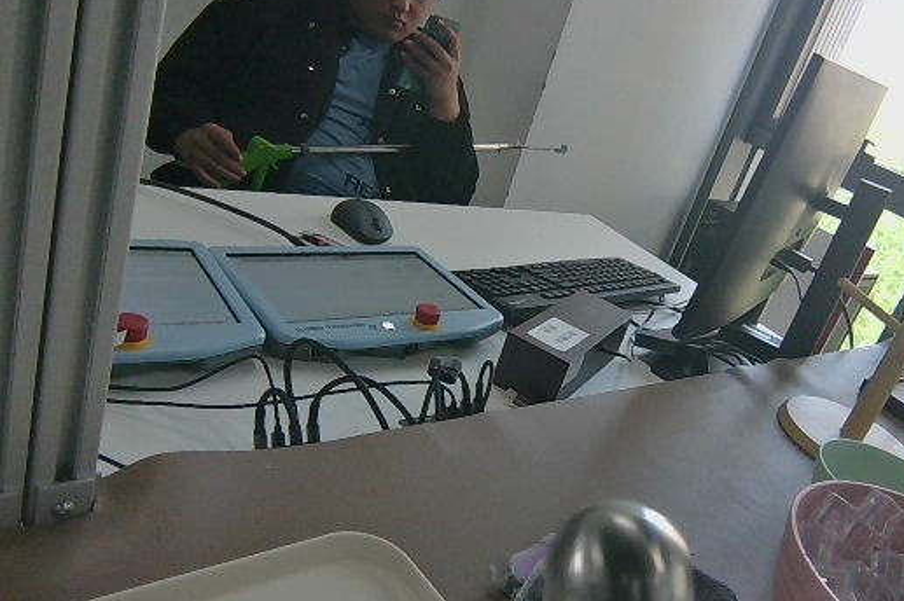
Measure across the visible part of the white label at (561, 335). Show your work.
Real size: about 5.2 cm
Endpoints: (539, 325), (578, 344)
Apparent size = sqrt((578 - 539)^2 + (344 - 325)^2) = 43 px
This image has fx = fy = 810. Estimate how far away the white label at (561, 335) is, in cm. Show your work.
Distance from the camera = focal length * real size / apparent size = 810 * 5.2 / 43 = 98.0 cm
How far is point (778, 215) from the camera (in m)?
0.934
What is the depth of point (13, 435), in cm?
37.8
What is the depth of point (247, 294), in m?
0.843
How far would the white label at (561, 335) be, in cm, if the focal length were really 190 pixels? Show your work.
Distance from the camera = focal length * real size / apparent size = 190 * 5.2 / 43 = 23.0 cm
